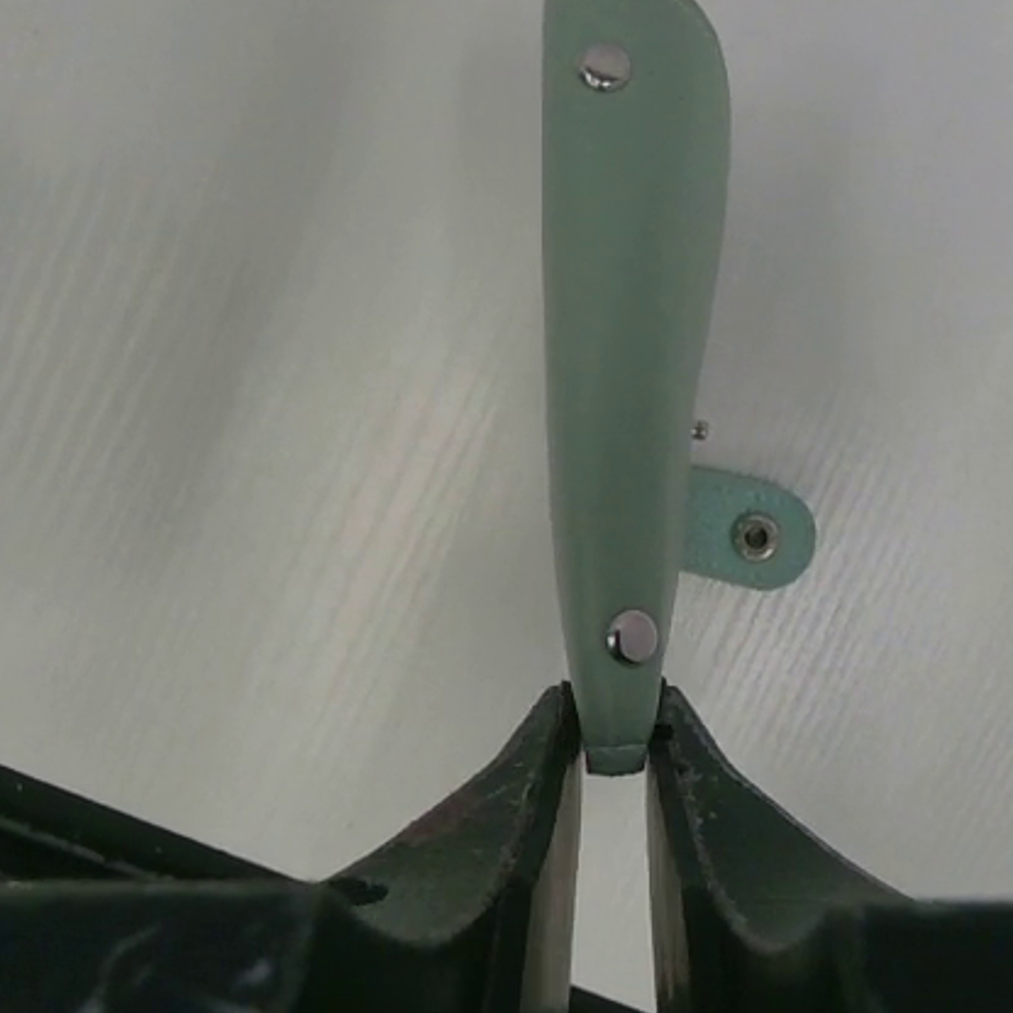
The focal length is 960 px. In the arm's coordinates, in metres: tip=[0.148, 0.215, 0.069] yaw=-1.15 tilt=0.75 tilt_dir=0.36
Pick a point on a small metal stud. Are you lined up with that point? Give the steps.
Small metal stud: at (604, 62)
Where the gripper would land if lowered vertically: (615, 706)
Error right in the image: about -0.002 m
Error up in the image: about 0.088 m
Image right, in the arm's axes = (cos(yaw), sin(yaw)) = (cos(-1.15), sin(-1.15)) = (0.408, -0.913)
Image up, in the arm's axes = (-sin(yaw), cos(yaw)) = (0.913, 0.408)
Move = error right * image right + error up * image up = -0.002 * (0.408, -0.913) + 0.088 * (0.913, 0.408) = (0.080, 0.038) m
Target = tip + move = (0.148, 0.215) + (0.080, 0.038) = (0.228, 0.253) m
Distance to move = sqrt(0.080^2 + 0.038^2) = 0.089 m
Lined up (within 0.02 m)? 0.089 >= 0.02, so no
